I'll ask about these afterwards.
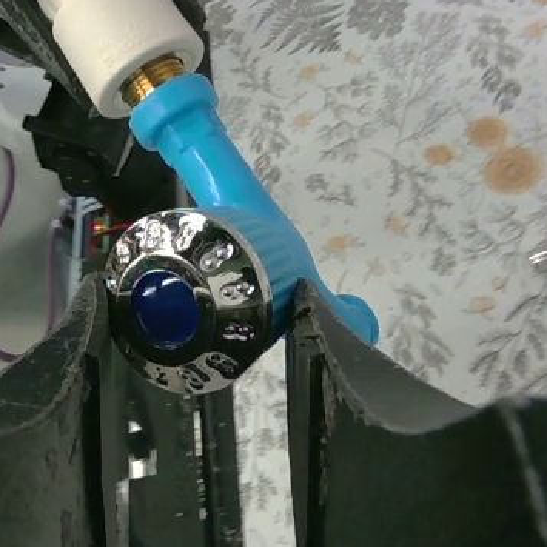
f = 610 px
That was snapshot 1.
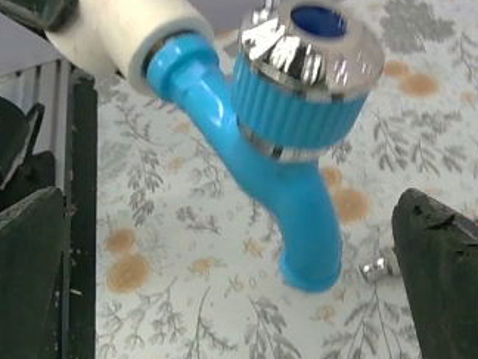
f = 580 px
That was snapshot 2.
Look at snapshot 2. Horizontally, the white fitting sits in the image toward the left.
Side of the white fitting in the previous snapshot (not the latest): left.
